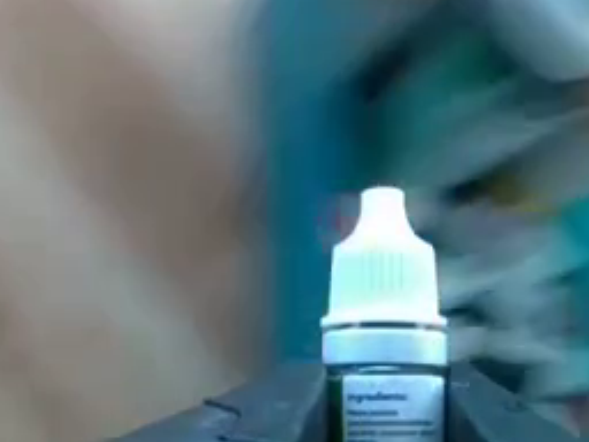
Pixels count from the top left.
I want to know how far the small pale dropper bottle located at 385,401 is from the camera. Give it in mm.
94 mm
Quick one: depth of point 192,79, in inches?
8.2 in
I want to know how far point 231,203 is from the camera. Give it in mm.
203 mm
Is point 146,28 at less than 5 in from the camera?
no
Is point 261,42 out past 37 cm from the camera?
no
